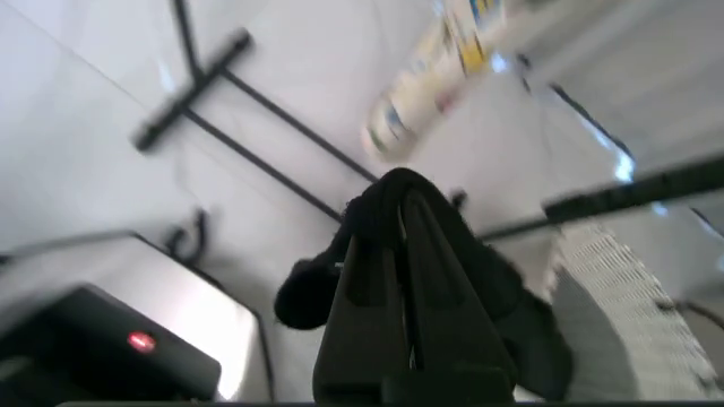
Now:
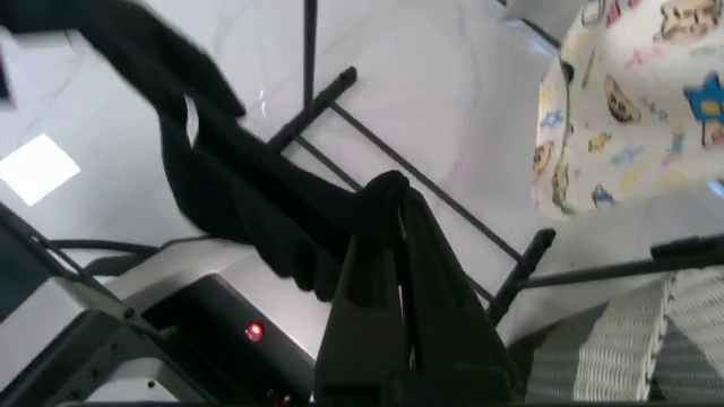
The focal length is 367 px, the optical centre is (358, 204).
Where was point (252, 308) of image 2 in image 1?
[138, 314]
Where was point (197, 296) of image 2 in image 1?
[66, 313]
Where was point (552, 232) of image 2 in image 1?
[462, 194]
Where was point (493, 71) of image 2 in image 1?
[398, 32]
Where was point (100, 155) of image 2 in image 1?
out of view
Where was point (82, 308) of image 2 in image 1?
out of view
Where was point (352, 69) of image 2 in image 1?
[245, 32]
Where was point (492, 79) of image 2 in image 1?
[397, 41]
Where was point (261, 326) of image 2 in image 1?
[152, 334]
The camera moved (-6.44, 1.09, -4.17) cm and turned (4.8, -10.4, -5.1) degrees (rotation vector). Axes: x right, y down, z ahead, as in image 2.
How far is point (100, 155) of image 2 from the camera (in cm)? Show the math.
In image 1: out of view, so can't triangulate
Depth by eye ≈ 91.1 cm
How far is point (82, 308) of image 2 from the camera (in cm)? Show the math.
In image 1: out of view, so can't triangulate
Depth by eye ≈ 37.2 cm
